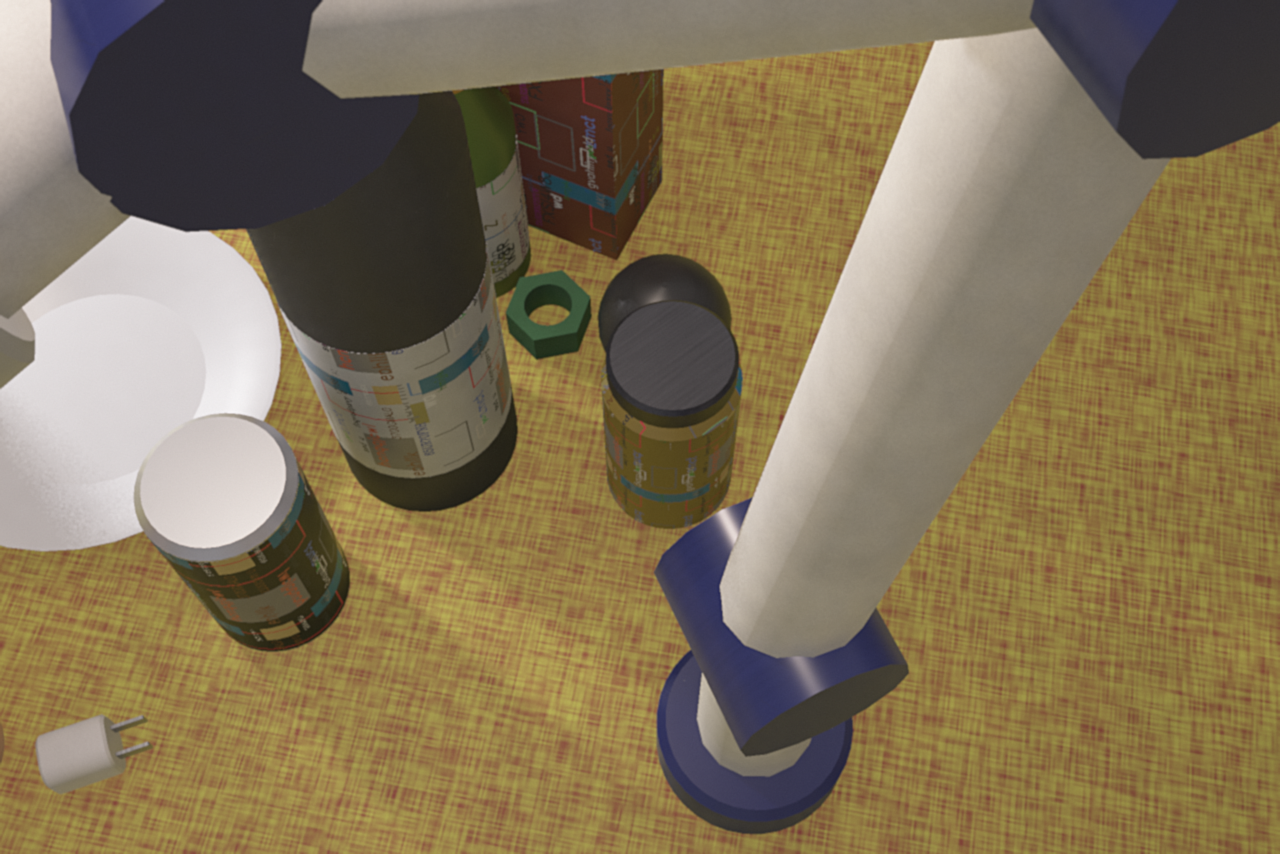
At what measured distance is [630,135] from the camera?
2.281 feet

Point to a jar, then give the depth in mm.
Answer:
[670,412], 586 mm

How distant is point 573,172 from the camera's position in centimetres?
70.9

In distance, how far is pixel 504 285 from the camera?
0.75 metres

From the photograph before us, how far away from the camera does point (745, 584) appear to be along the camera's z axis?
17.60 inches

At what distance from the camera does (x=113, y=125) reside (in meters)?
0.25

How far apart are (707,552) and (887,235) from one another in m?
0.21

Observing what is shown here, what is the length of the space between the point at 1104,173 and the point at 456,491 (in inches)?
18.43

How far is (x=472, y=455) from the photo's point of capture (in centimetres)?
66.2

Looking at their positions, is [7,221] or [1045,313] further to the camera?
[1045,313]

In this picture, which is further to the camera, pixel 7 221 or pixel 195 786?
pixel 195 786

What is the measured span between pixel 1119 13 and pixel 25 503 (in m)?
0.61

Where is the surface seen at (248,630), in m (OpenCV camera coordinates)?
(-0.175, 0.091, 0.634)

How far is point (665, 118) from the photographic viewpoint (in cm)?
80.7

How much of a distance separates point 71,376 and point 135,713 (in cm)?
18.5

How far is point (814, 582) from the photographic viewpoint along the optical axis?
0.41 metres

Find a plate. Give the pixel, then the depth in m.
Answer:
[126, 377], 0.728 m

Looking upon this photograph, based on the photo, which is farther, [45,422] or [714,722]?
[45,422]

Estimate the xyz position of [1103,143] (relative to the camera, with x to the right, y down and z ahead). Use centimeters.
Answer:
(8.1, -5.0, 24.9)
